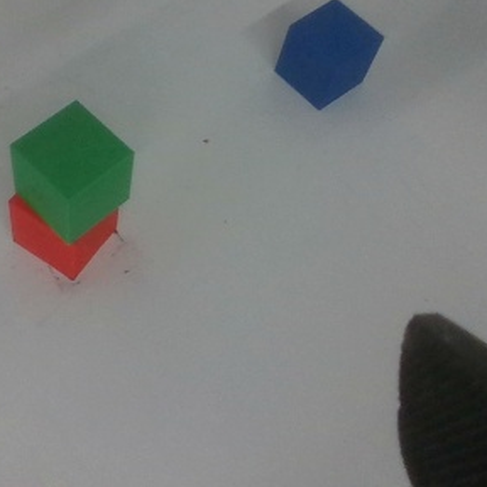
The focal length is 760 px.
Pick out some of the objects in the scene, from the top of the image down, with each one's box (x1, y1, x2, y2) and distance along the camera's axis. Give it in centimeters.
1. blue cube: [276, 0, 384, 110]; 53.8 cm
2. green cube: [10, 101, 134, 244]; 41.9 cm
3. red cube: [8, 194, 118, 281]; 47.3 cm

